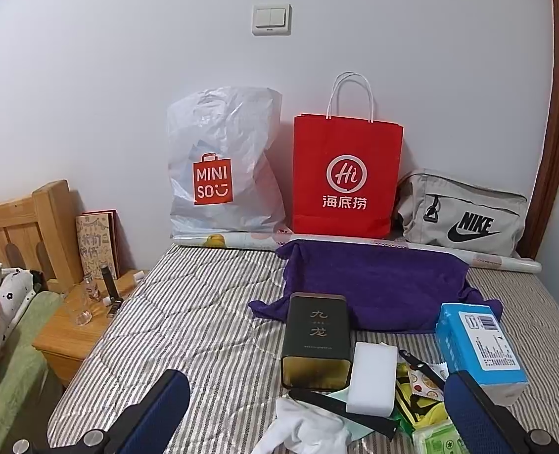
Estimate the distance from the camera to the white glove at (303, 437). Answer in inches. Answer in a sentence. It's roughly 10 inches from the lens.
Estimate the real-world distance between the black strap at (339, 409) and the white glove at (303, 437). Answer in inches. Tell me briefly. Just about 2 inches.
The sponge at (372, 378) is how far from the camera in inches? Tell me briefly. Approximately 11 inches.
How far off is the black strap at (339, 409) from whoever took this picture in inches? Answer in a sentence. It's about 11 inches away.
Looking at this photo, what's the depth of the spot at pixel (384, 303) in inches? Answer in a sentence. I'd say 19 inches.
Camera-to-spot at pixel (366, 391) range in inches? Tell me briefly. About 11 inches.
